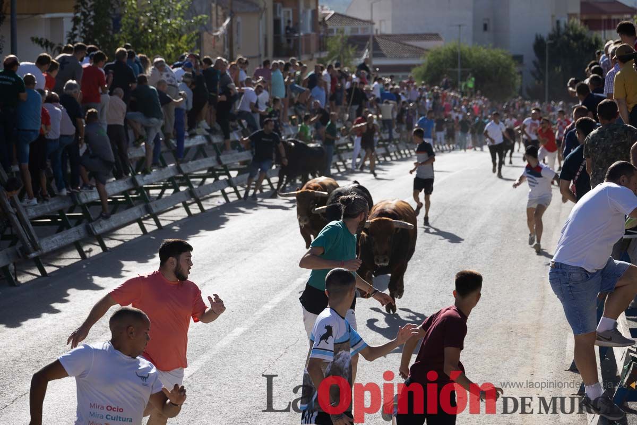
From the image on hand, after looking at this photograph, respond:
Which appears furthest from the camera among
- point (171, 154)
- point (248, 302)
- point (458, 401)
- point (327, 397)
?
point (171, 154)

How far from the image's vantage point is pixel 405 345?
6.61 m

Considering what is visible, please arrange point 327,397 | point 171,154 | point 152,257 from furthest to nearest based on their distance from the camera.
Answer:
point 171,154 → point 152,257 → point 327,397

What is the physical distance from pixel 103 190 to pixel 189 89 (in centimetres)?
612

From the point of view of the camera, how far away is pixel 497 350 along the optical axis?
10203 mm

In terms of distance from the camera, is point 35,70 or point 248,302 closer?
point 248,302

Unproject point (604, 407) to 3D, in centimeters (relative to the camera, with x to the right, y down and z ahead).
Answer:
(228, 155, 748)

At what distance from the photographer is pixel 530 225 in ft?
55.3

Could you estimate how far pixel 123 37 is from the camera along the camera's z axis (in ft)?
80.7

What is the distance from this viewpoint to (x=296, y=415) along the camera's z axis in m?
8.22

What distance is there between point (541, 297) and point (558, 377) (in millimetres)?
3932

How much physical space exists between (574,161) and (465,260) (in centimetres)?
485

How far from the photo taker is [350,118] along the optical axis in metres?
35.0

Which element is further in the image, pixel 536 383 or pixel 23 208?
pixel 23 208

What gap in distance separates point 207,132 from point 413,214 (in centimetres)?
1142

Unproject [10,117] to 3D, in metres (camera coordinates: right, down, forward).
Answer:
(-4.75, -1.47, 14.48)

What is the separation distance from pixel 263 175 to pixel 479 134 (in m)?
33.4

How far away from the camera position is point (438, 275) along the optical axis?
14.4 m

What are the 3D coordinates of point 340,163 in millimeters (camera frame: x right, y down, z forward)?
(814, -1795, 34719)

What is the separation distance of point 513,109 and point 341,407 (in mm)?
67564

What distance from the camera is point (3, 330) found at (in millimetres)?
11156

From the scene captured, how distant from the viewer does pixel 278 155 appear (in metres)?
22.9

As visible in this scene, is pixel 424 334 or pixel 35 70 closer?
pixel 424 334
